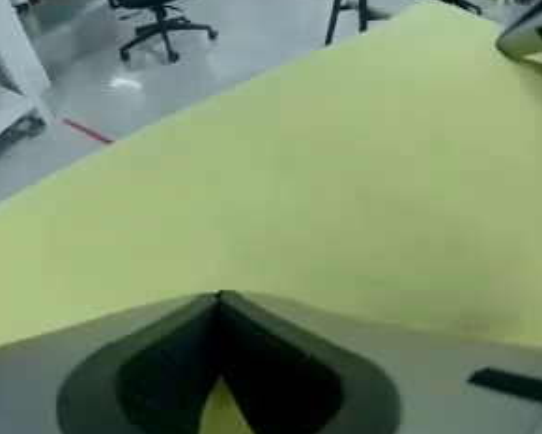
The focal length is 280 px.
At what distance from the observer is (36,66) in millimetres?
1219

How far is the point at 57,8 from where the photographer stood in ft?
5.587

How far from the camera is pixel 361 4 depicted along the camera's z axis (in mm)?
850

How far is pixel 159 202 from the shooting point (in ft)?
0.454

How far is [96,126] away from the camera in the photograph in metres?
1.152

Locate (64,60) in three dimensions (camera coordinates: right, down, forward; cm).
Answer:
(-149.2, -110.6, 149.1)

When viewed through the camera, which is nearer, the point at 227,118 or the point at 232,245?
the point at 232,245

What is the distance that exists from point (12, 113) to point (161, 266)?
5.131 ft

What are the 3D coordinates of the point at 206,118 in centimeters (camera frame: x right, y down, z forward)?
(-4.2, -6.5, 17.4)

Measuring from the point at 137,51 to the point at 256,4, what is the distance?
120.3cm

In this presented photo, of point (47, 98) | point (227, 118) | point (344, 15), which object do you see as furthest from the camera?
point (344, 15)

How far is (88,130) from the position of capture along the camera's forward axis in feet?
3.735

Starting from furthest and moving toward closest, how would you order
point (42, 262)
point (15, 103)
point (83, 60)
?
point (83, 60) → point (15, 103) → point (42, 262)

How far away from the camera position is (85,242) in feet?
0.404

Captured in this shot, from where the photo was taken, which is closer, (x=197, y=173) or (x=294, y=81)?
(x=197, y=173)

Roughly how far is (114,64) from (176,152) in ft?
6.258

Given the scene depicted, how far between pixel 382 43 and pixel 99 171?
267 mm

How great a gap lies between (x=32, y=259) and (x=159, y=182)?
0.263 feet

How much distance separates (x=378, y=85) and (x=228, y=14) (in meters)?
2.380

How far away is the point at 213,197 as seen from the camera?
0.465 feet

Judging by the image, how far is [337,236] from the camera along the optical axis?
0.468 feet

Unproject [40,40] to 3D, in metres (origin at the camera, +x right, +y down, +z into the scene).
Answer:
(-1.551, -1.162, 1.259)

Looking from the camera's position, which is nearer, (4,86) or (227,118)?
(227,118)
